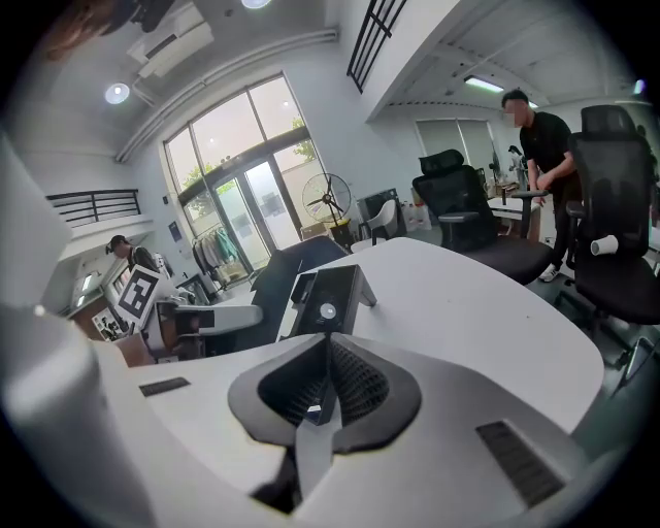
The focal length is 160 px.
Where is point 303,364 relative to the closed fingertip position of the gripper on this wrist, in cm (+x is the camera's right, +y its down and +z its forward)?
(-0.9, 0.9, -2.6)

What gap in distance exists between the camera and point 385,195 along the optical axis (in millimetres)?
2369

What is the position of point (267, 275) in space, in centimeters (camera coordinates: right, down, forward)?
(-8.5, 2.2, 20.0)

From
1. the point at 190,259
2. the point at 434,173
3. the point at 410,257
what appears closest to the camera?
the point at 410,257

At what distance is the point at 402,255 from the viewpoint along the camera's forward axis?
39.9 cm

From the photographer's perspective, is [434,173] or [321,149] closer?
[434,173]

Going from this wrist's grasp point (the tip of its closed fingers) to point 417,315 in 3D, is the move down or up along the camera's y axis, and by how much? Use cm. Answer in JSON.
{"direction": "down", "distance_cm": 3.1}

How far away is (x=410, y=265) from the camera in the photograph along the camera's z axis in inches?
13.30

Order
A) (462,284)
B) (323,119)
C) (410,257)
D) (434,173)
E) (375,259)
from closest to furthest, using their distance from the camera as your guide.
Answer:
(462,284)
(410,257)
(375,259)
(434,173)
(323,119)

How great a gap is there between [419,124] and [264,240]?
4.512 metres

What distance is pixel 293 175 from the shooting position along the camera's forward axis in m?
3.055

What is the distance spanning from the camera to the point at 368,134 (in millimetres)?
2654

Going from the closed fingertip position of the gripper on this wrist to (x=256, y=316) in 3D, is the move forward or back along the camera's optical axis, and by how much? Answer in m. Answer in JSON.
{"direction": "forward", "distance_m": 0.053}

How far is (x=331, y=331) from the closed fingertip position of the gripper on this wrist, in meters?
0.064

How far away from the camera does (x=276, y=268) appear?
0.203 m

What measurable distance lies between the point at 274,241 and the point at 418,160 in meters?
3.741

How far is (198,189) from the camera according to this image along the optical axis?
2848mm

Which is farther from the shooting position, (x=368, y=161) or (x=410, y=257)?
(x=368, y=161)

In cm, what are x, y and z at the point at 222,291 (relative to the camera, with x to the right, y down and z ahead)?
(-263.1, 77.5, 328.7)

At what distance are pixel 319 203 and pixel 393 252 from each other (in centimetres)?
258.6

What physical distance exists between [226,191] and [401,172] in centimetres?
389.9

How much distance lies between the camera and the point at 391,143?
2.731m

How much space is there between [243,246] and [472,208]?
395.6 cm

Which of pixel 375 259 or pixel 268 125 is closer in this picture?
pixel 375 259

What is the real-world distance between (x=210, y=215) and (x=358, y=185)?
342.1 centimetres

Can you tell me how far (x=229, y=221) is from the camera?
125.20 inches

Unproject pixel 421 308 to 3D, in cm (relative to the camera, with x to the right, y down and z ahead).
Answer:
(14.0, 7.7, 21.7)
